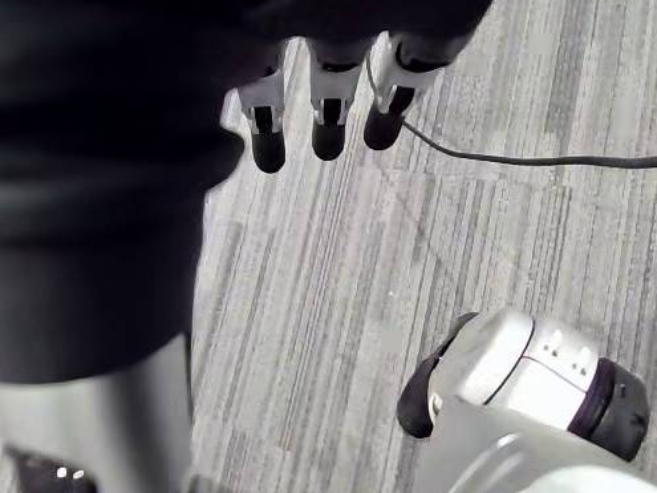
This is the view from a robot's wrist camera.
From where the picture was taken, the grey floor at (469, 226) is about 24.0 inches away.
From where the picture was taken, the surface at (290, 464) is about 25.0 inches away.
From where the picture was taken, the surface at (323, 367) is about 25.2 inches away.
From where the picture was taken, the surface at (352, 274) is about 25.5 inches away.
